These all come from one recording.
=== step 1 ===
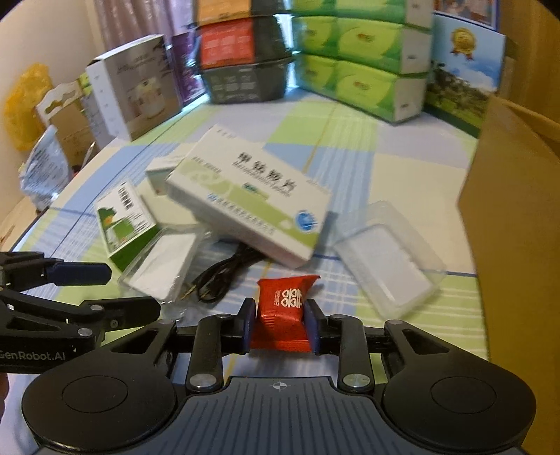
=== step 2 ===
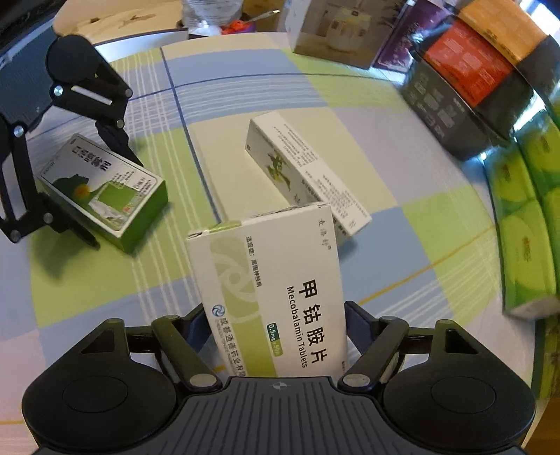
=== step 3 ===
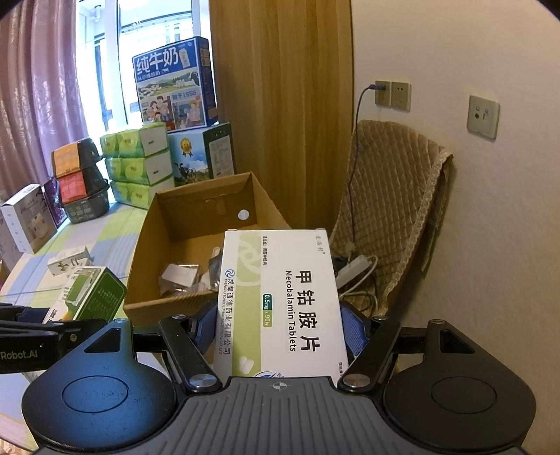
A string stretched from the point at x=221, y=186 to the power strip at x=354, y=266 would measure 49.6 cm.
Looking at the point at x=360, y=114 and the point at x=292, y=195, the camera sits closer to the point at x=360, y=114.
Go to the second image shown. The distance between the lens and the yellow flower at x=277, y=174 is 20.5 cm.
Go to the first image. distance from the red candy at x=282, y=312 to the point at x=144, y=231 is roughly 15.6 cm
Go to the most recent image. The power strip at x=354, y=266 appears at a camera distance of 81.8 cm.
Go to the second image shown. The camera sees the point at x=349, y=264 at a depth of 20.5 cm.
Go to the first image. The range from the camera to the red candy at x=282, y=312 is 13.3 cm.
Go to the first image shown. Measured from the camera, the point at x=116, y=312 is 11.9 cm away.
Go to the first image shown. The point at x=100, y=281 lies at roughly 17.9 cm from the camera.
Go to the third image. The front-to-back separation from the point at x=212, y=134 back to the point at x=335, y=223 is 48.9 cm.
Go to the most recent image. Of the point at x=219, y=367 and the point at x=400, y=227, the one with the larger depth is the point at x=400, y=227.
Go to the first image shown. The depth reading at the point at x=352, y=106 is 41.6 cm.
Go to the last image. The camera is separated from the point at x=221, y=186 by 53.4 cm.
